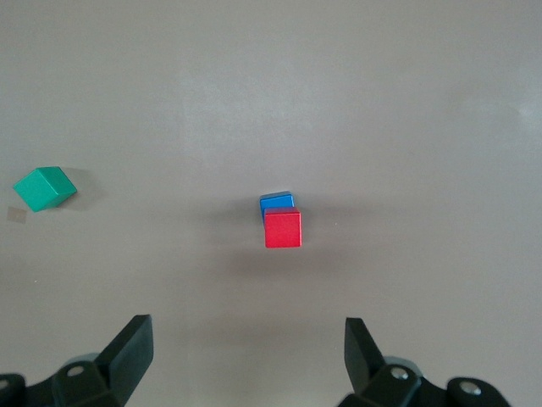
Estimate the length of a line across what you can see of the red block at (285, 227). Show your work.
Real span ~ 4.9 cm
Opposite edges: (264, 227), (301, 227)
Apparent span = 301 - 264 = 37 px
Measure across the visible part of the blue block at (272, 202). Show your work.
Real span ~ 4.9 cm
Opposite edges: (261, 208), (291, 195)
Apparent span = sqrt((291 - 261)**2 + (208 - 195)**2) = 33 px
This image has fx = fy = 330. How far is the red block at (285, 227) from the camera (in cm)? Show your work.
Distance from the camera = focal length * real span / apparent span = 330 * 4.9 / 37 = 43.7 cm
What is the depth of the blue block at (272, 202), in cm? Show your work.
Distance from the camera = focal length * real span / apparent span = 330 * 4.9 / 33 = 49.0 cm
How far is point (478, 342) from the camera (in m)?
0.591
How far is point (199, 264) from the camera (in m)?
0.555
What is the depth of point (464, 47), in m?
0.508
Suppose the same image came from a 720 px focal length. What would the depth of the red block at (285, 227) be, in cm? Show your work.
Distance from the camera = focal length * real span / apparent span = 720 * 4.9 / 37 = 95.4 cm
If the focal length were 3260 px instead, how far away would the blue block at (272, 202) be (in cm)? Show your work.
Distance from the camera = focal length * real span / apparent span = 3260 * 4.9 / 33 = 484.1 cm
